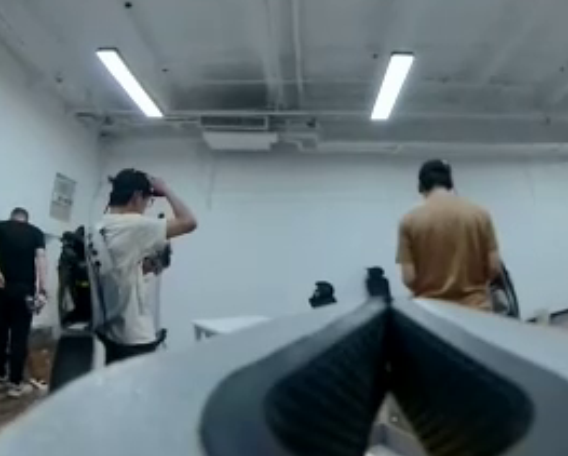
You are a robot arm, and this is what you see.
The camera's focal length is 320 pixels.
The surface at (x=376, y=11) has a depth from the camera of 2.5 meters.
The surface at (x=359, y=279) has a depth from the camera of 3.8 meters.
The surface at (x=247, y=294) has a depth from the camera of 3.9 meters.
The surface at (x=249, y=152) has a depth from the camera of 4.1 meters.
